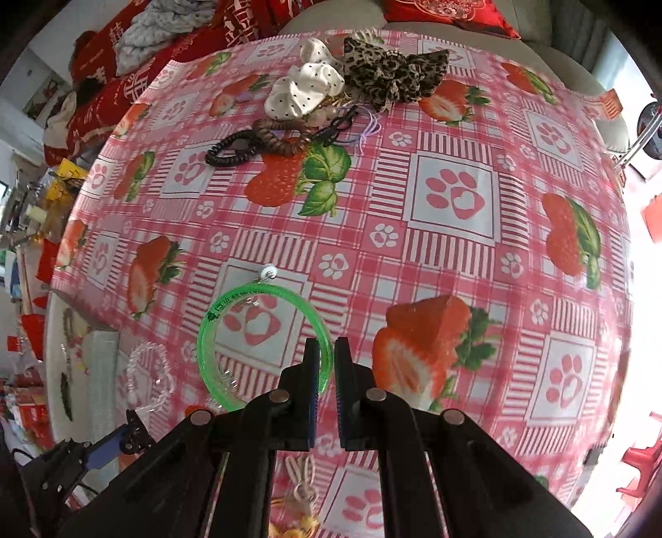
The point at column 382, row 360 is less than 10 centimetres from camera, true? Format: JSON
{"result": false}
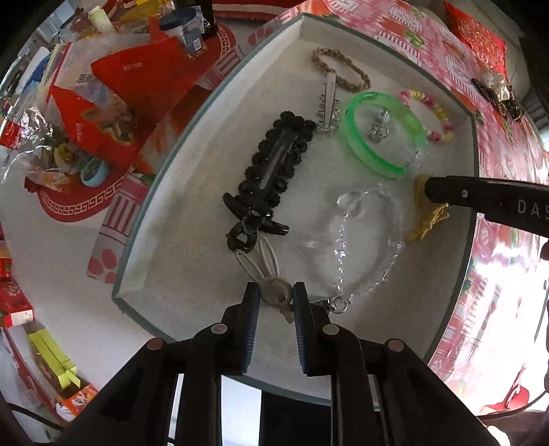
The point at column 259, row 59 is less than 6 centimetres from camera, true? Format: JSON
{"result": false}
